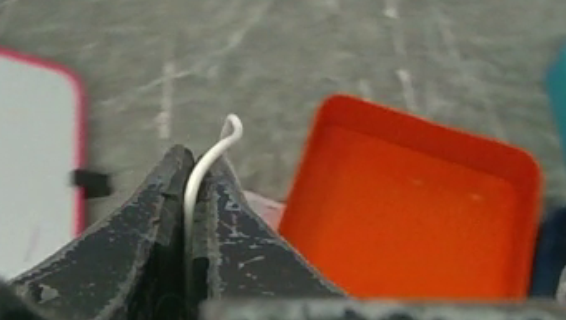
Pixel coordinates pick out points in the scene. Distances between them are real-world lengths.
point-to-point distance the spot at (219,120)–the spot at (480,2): 294 mm.
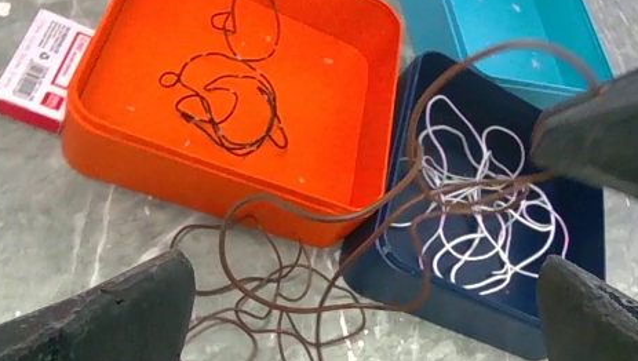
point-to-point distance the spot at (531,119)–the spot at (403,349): 216 mm.
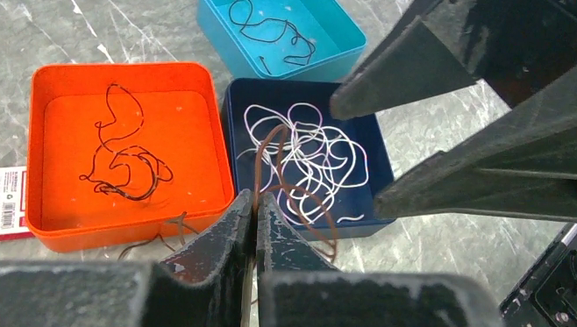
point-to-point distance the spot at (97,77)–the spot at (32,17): 157 mm.
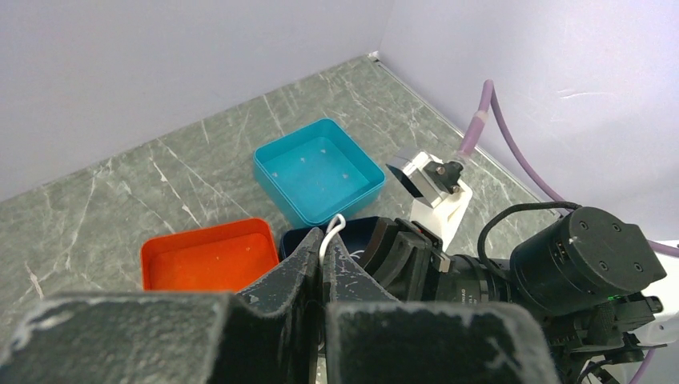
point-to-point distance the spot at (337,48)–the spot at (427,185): 692 mm.
